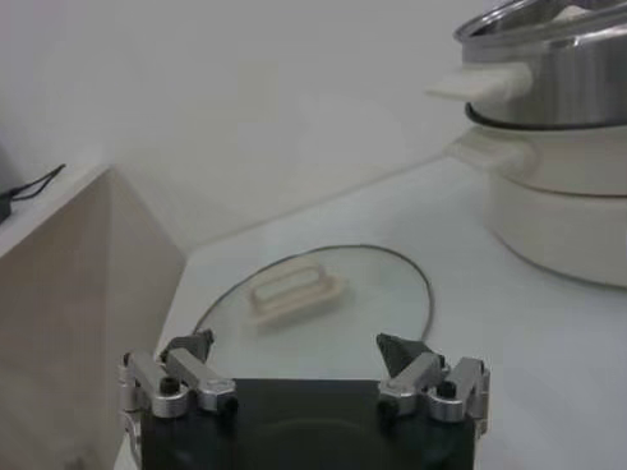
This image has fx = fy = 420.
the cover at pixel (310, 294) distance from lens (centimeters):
44.0
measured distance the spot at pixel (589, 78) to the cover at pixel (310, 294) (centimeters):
28.9
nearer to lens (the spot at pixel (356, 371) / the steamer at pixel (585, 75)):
steamer at pixel (585, 75)
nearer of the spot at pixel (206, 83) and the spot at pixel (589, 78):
spot at pixel (589, 78)
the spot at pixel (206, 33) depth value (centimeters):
61.7
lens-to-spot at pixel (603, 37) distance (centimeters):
26.5
